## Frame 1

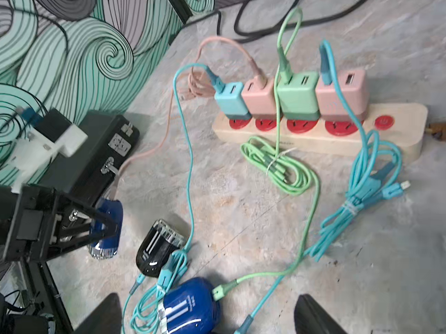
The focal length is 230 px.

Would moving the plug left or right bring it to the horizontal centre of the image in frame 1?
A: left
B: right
A

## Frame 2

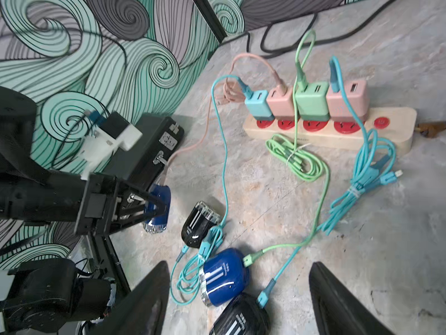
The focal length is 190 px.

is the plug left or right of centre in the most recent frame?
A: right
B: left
A

